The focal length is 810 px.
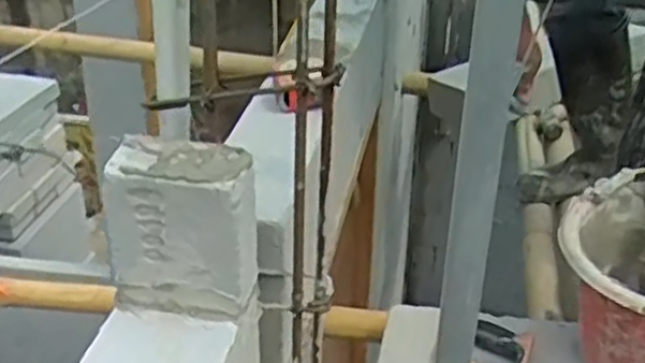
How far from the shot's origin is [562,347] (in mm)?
1041

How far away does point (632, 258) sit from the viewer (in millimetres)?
1042

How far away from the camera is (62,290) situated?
1.280m

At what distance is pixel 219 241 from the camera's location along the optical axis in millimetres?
588

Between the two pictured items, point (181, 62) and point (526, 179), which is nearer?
point (181, 62)

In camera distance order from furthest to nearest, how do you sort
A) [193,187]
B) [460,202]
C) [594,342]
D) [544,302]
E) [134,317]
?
[544,302] → [594,342] → [460,202] → [134,317] → [193,187]

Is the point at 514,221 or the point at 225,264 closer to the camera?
the point at 225,264

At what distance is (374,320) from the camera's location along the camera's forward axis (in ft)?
3.897

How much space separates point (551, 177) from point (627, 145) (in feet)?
1.061

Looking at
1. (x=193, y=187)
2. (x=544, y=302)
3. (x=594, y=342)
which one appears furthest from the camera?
(x=544, y=302)

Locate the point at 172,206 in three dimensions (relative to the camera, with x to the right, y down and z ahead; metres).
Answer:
(-0.106, 0.018, 0.580)

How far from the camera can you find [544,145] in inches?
75.80

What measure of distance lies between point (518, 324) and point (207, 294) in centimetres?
58.4

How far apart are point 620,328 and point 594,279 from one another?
0.073 m

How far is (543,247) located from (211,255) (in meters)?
1.024

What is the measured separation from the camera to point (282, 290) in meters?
0.774

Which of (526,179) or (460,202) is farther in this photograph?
(526,179)

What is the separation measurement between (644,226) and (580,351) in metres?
0.186

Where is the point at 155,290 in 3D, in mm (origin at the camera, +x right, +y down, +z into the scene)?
(-128, 83, 624)

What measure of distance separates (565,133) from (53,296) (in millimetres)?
1172

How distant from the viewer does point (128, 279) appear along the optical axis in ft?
2.049

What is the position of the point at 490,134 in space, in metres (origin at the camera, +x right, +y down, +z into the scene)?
(0.147, -0.041, 0.697)

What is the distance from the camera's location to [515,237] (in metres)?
1.530
